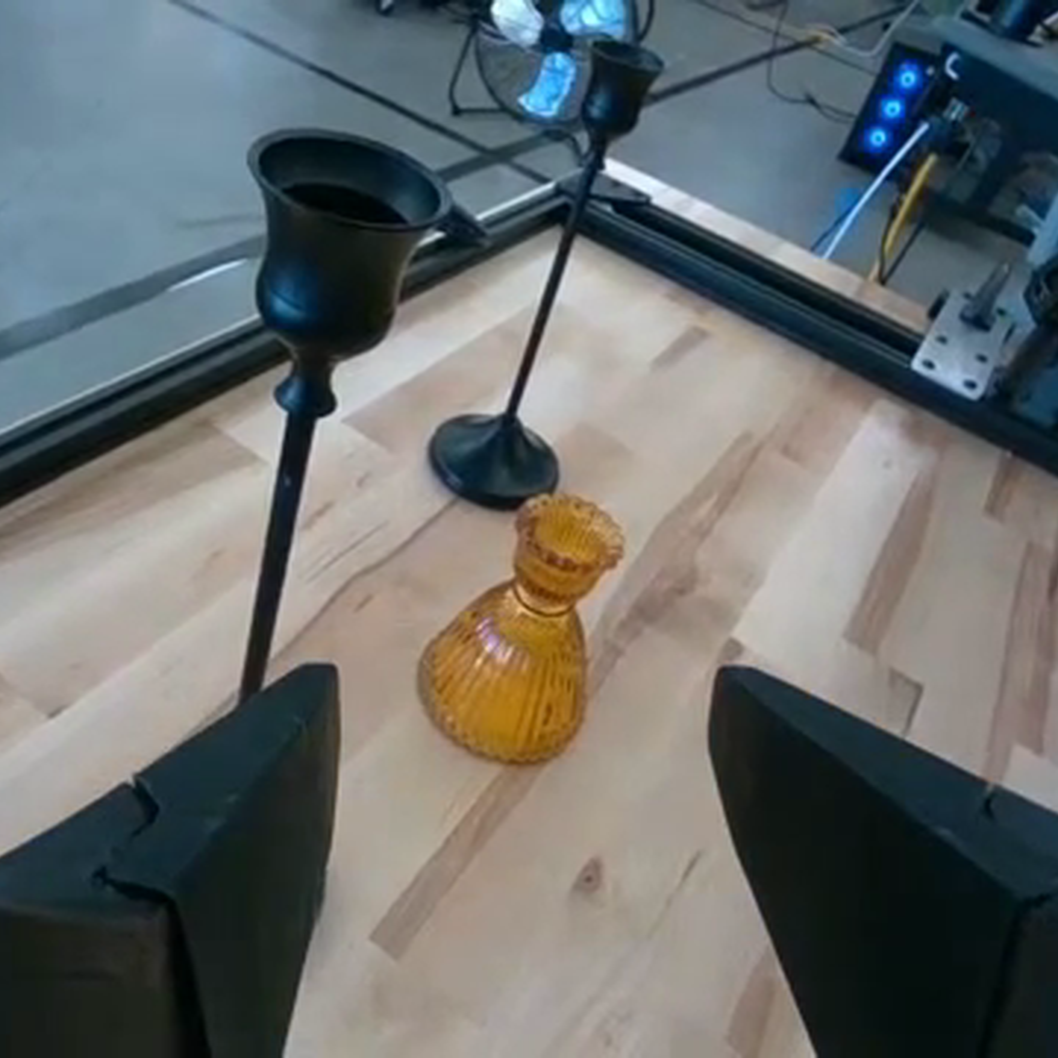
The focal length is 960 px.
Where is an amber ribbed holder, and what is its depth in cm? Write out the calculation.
Position in the image: (504, 662)
Opposite edges: (463, 745), (613, 523)
Size in the image = sqrt((613 - 463)^2 + (745 - 523)^2) = 268 px
Real size ≈ 10.1 cm
Distance from the camera = focal length * real size / size in the image = 960 * 10.1 / 268 = 36.2 cm
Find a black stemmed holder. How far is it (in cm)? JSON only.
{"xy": [489, 456], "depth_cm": 47.6}
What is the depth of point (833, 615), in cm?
47.1
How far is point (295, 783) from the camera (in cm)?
8.5
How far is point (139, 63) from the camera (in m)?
2.919
